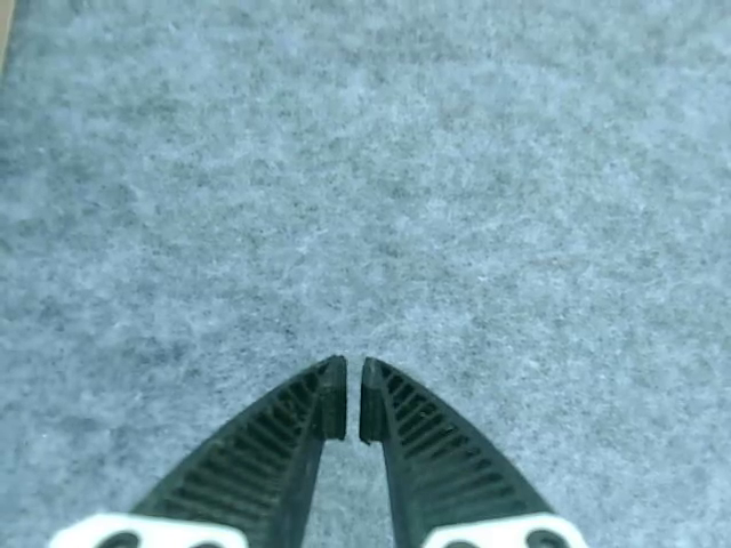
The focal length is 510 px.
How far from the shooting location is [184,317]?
136mm

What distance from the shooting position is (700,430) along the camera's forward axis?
0.492 ft

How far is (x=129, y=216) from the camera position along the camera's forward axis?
137 mm

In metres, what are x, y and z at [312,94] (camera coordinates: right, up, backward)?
(-0.020, 0.051, -0.147)

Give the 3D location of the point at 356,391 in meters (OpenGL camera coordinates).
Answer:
(-0.007, -0.032, -0.140)

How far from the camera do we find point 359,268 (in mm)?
143

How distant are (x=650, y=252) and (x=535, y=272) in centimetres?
3.7

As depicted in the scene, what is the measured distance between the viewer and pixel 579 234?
151mm

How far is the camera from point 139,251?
136mm

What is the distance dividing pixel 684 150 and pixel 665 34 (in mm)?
39

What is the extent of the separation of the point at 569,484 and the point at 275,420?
90 mm

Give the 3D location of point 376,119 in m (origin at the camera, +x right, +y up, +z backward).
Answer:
(-0.002, 0.045, -0.148)

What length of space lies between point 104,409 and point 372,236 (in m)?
0.082

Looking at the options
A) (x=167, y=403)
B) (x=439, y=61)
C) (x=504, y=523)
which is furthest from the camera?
(x=439, y=61)

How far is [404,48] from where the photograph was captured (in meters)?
0.152

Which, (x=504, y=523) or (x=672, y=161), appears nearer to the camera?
(x=504, y=523)

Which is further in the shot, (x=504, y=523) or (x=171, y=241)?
(x=171, y=241)

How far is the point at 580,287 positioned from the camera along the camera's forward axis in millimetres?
149

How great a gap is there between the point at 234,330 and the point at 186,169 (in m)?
0.046

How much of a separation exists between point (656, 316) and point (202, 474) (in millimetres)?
131

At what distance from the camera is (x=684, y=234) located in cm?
15.6

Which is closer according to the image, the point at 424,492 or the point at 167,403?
the point at 424,492

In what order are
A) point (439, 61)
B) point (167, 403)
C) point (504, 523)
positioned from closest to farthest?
point (504, 523)
point (167, 403)
point (439, 61)
